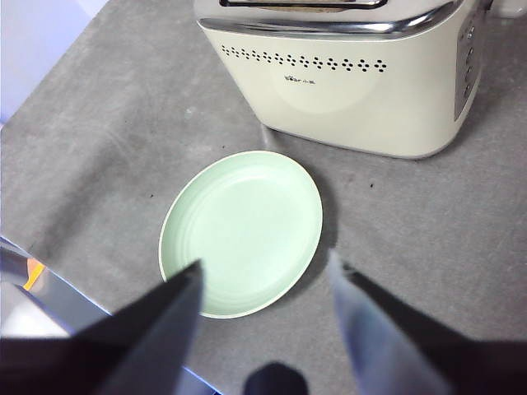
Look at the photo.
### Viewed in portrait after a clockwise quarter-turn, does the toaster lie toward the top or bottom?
Bottom.

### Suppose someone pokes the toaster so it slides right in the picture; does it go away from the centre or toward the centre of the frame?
Away from the centre.

